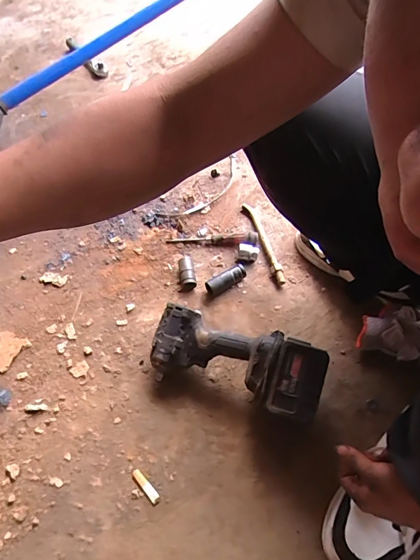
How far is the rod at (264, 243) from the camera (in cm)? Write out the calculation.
Opposite edges: (245, 203), (284, 285)
Real span: about 18.8 cm
Span in the image = sqrt((284 - 245)^2 + (285 - 203)^2) = 91 px
Focal length: about 380 px
Distance = focal length * real span / span in the image = 380 * 18.8 / 91 = 78.5 cm
